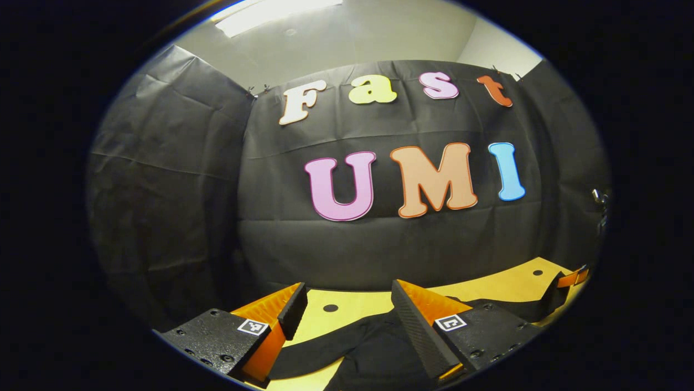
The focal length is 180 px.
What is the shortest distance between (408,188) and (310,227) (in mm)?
430

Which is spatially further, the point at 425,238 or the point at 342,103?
the point at 342,103

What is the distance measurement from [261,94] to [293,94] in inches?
12.90

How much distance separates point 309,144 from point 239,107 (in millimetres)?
594

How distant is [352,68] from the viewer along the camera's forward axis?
80.0 centimetres

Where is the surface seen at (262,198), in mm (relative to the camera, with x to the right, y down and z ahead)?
(-429, 16, 814)

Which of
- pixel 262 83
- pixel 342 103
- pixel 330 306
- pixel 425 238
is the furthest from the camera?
pixel 262 83

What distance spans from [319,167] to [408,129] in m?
0.429

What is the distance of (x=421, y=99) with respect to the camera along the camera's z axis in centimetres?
67.2

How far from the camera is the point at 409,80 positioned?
69.8cm

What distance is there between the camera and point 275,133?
85.9 cm

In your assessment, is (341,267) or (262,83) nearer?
(341,267)

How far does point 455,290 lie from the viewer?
0.457 metres

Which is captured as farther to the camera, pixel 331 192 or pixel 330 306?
pixel 331 192

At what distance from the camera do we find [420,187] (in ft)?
2.064

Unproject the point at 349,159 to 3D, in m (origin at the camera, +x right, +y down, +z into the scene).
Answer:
(0.010, -0.169, 0.717)

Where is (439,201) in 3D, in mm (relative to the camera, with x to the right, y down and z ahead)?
(351, 24, 604)

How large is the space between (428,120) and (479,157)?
29.0 centimetres

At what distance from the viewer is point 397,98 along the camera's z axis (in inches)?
27.72

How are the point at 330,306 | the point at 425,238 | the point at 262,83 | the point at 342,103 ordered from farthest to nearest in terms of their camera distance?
the point at 262,83 → the point at 342,103 → the point at 425,238 → the point at 330,306

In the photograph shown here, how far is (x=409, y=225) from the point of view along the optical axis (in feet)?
2.021

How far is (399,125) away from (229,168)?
864 mm

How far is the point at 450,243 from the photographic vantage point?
0.574 metres
